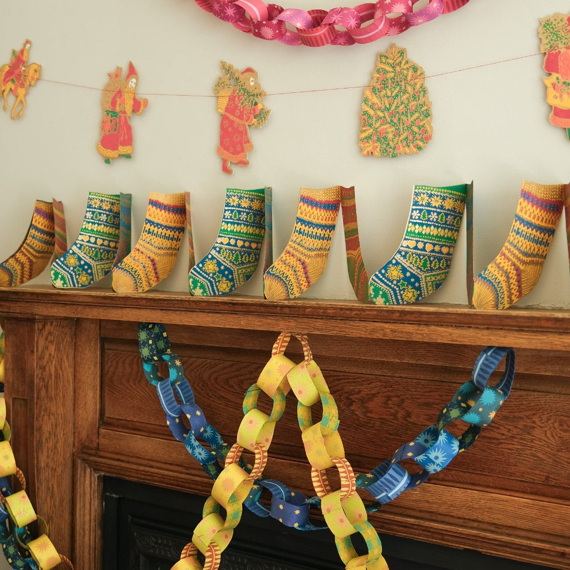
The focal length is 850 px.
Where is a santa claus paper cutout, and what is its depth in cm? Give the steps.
Location: (237, 113)
Edges: (231, 173), (243, 69)
Size in pixels = sqrt((243 - 231)**2 + (173 - 69)**2) = 105 px
True size ~ 18.0 cm
Depth = focal length * true size / size in pixels = 850 * 18.0 / 105 = 145.7 cm
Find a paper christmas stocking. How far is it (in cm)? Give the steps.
Location: (521, 248)
Edges: (490, 308), (554, 185)
Size in pixels = sqrt((554 - 490)**2 + (308 - 185)**2) = 139 px
True size ~ 19.7 cm
Depth = focal length * true size / size in pixels = 850 * 19.7 / 139 = 120.5 cm
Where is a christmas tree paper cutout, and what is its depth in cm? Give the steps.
Location: (396, 108)
Edges: (392, 157), (400, 47)
Size in pixels = sqrt((400 - 392)**2 + (157 - 47)**2) = 110 px
True size ~ 17.4 cm
Depth = focal length * true size / size in pixels = 850 * 17.4 / 110 = 134.5 cm
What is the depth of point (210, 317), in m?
1.317
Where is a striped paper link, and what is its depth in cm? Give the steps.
Location: (491, 365)
Edges: (481, 389), (506, 348)
Size in pixels = sqrt((506 - 481)**2 + (389 - 348)**2) = 48 px
True size ~ 6.7 cm
Depth = focal length * true size / size in pixels = 850 * 6.7 / 48 = 118.6 cm
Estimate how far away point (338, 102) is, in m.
1.404
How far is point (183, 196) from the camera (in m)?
1.490
